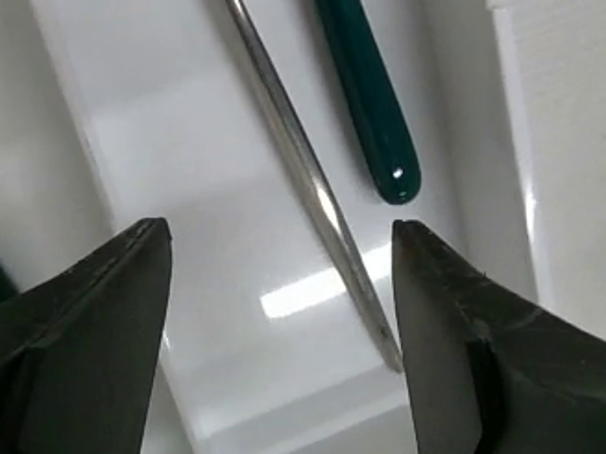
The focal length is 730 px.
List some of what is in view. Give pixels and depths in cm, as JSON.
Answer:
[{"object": "white tray", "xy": [143, 148], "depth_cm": 19.5}, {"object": "dark green handle", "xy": [359, 82], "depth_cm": 19.6}]

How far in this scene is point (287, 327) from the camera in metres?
0.227

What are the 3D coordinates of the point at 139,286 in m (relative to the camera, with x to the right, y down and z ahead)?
(-0.029, 0.010, 0.128)

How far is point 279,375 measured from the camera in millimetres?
233

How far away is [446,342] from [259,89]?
120 millimetres

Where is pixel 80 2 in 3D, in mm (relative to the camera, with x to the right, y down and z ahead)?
(-56, -56, 177)

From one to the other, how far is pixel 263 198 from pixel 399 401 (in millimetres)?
89

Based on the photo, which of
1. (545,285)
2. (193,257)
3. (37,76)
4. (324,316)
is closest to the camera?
(37,76)

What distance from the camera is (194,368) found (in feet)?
0.731

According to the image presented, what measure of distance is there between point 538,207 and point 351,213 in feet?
0.226

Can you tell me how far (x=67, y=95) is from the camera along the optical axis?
0.591 ft

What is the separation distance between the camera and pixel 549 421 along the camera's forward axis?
2.21 inches

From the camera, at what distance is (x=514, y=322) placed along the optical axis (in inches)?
3.55

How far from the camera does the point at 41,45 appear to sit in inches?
6.99

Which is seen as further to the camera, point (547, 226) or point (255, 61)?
point (547, 226)

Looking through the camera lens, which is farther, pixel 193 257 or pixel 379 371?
pixel 379 371

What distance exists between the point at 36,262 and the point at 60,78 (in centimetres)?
5.1

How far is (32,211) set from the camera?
19.1 cm
